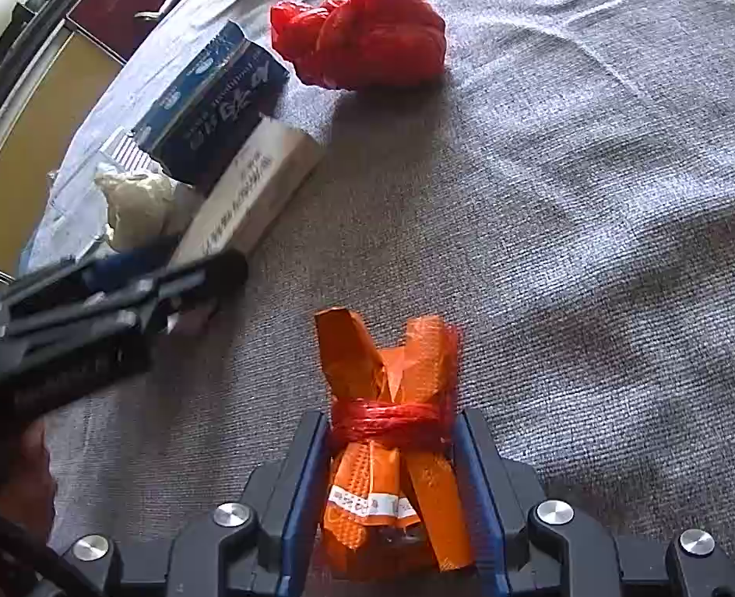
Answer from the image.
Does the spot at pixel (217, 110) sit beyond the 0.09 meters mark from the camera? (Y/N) Y
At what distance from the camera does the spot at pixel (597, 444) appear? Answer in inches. 4.1
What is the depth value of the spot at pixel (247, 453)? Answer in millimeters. 170
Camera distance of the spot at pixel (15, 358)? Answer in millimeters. 117
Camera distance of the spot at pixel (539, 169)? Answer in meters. 0.145
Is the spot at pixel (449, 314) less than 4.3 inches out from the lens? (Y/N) N
